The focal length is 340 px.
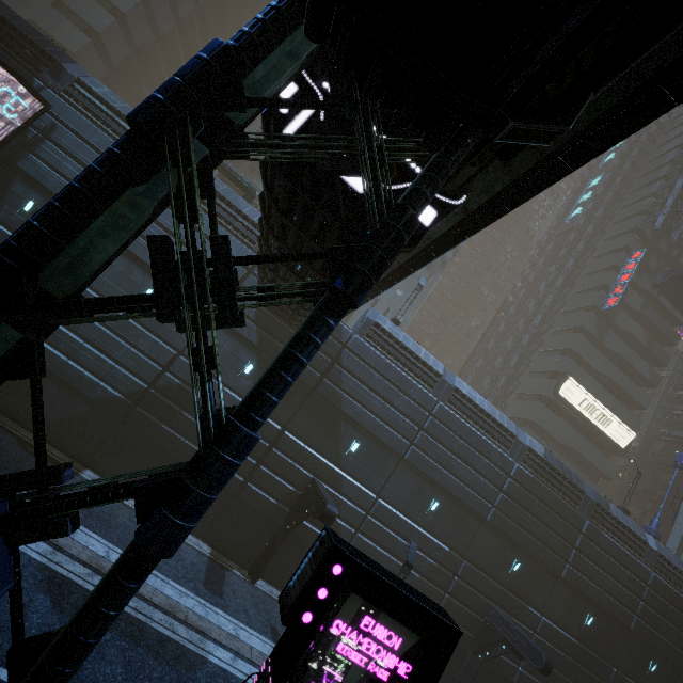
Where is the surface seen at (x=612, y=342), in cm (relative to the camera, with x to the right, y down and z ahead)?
(2951, 6, 3725)

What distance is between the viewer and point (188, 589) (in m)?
11.9

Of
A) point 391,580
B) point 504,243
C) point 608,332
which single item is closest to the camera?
point 391,580

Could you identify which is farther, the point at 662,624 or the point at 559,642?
the point at 662,624

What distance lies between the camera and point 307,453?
16656mm

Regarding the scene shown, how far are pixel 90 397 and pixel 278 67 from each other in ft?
50.2

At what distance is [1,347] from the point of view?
3586 mm

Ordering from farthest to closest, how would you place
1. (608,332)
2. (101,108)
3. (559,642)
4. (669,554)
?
(608,332) → (669,554) → (559,642) → (101,108)

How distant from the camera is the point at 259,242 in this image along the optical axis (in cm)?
1087

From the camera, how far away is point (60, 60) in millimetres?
16031

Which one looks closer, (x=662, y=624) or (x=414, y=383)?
(x=414, y=383)

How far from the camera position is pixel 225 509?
51.5 ft

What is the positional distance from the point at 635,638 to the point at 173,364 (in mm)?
30960

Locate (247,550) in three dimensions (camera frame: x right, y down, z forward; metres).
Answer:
(-4.36, 9.63, 15.77)

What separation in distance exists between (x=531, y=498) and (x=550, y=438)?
61.1ft

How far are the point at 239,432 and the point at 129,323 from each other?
14.8 metres

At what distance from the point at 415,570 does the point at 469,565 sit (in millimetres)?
3023

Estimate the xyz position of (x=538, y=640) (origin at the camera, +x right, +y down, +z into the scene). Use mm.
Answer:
(10829, 16463, 18781)

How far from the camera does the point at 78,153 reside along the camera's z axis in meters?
15.4

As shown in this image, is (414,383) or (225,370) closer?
(225,370)

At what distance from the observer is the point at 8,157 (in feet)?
47.9

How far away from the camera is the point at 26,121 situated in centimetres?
1461

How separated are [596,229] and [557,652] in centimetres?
4521
